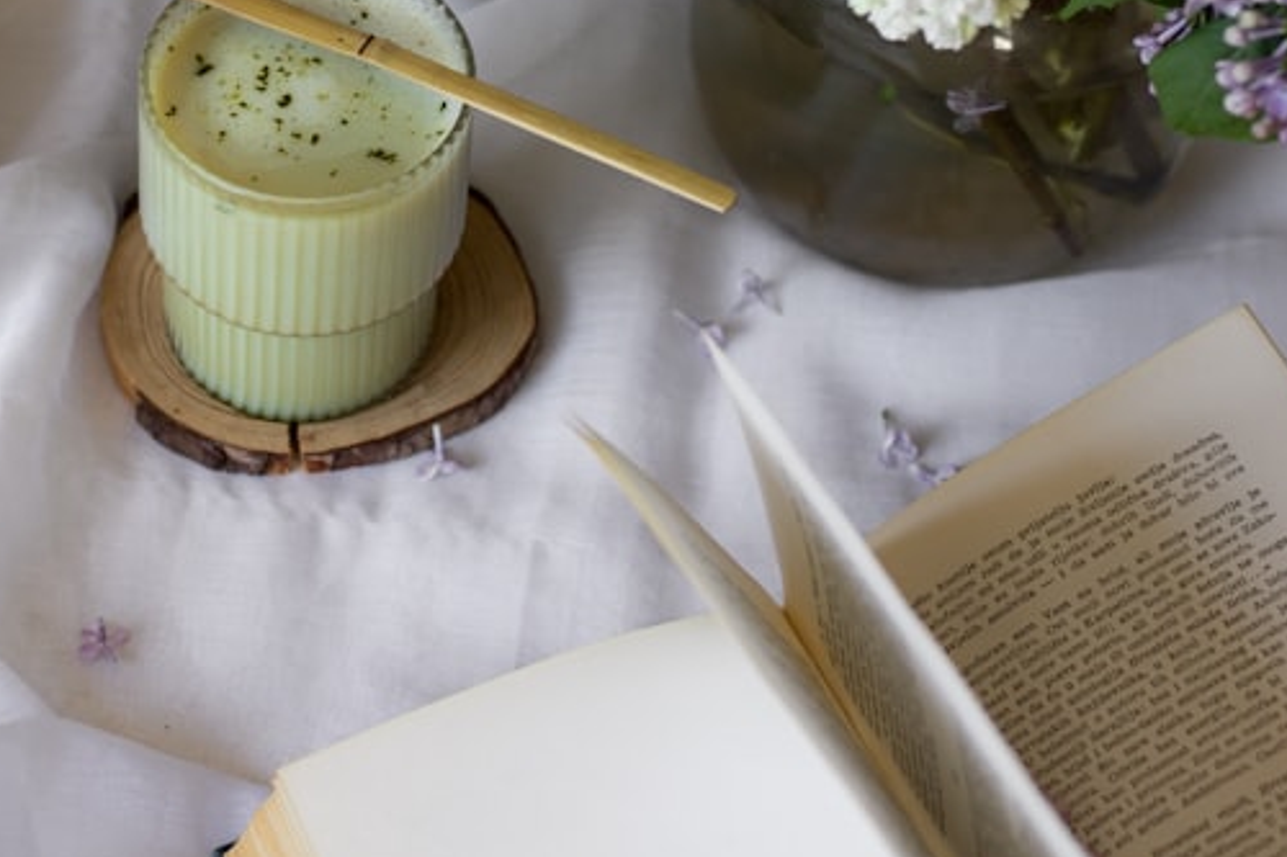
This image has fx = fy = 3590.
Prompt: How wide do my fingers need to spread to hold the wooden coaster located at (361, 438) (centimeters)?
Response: I'd put it at 9.8cm.

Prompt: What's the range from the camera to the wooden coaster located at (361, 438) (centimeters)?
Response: 83.5cm or so.

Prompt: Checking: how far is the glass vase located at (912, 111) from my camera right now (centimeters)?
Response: I'd estimate 81.1cm.

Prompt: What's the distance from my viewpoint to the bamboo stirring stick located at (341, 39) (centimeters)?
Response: 79.9cm from the camera.

